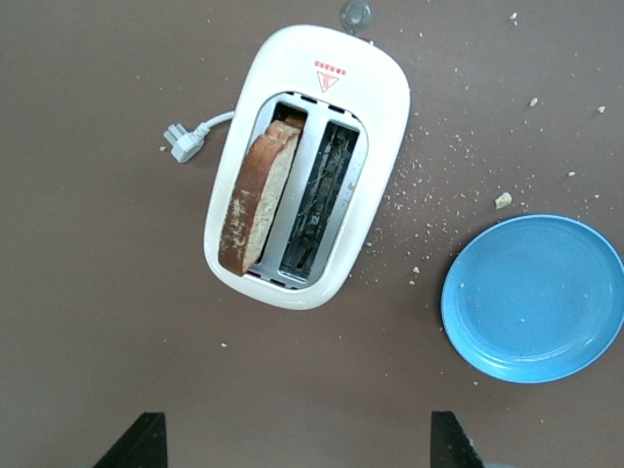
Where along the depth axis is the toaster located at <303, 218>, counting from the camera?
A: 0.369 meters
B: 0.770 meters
A: 0.369 meters
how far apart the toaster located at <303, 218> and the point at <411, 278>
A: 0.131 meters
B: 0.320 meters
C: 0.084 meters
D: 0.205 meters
D: 0.205 meters
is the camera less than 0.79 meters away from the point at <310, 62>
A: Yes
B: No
A: Yes
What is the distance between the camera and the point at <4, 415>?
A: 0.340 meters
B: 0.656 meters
B: 0.656 meters
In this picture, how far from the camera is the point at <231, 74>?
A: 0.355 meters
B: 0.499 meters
B: 0.499 meters
